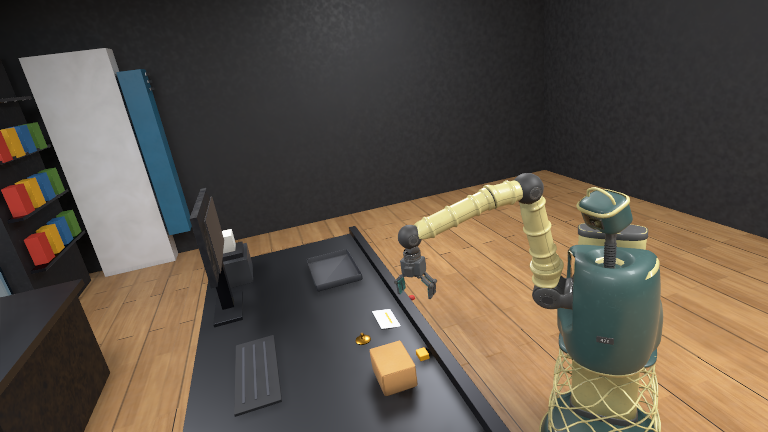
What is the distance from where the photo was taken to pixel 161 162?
5.020 metres

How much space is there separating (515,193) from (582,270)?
0.449 metres

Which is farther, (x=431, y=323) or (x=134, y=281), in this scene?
(x=134, y=281)

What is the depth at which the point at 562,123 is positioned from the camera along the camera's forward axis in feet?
20.742

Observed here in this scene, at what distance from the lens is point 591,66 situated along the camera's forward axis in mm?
5561

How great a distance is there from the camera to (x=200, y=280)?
4.787m

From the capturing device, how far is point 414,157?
6.236 meters

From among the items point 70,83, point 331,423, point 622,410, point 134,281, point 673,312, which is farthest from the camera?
point 134,281

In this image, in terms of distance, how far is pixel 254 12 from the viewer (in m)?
5.101

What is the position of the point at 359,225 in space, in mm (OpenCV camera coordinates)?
(-323, 125, 5729)

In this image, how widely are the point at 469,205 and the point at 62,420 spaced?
281.8 cm

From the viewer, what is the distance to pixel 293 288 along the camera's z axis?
2420 mm

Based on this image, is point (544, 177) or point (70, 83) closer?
point (70, 83)

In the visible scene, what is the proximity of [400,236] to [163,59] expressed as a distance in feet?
15.385

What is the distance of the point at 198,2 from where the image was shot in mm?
4907

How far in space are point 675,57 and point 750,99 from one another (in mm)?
872

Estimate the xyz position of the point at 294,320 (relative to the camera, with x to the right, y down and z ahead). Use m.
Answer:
(-0.435, 0.508, 2.110)

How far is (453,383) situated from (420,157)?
4.928 meters

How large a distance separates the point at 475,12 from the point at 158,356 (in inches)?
216.18

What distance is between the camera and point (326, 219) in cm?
611.6

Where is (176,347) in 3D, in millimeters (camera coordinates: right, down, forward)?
(-1730, 1097, 3624)

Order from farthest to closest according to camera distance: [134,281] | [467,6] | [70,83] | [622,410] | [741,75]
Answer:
[467,6] → [134,281] → [70,83] → [741,75] → [622,410]

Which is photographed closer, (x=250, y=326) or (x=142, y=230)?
(x=250, y=326)
